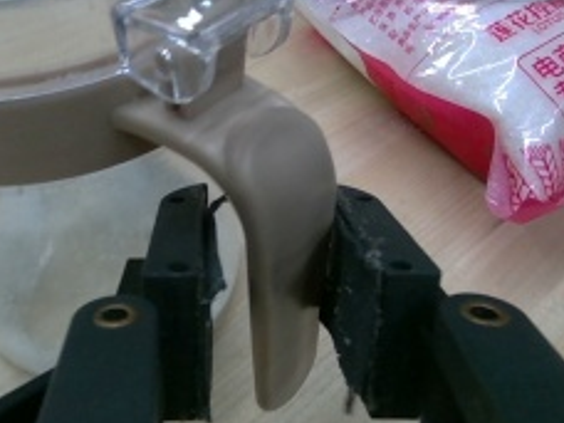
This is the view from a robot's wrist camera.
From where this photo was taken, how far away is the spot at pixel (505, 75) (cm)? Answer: 17.4 centimetres.
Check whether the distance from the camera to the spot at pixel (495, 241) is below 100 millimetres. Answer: No.
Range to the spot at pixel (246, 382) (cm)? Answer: 14.2 centimetres.
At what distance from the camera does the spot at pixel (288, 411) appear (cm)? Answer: 13.8 centimetres.
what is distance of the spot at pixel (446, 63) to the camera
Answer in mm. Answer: 183 millimetres.
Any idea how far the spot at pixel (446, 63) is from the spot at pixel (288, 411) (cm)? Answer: 12.2 centimetres.
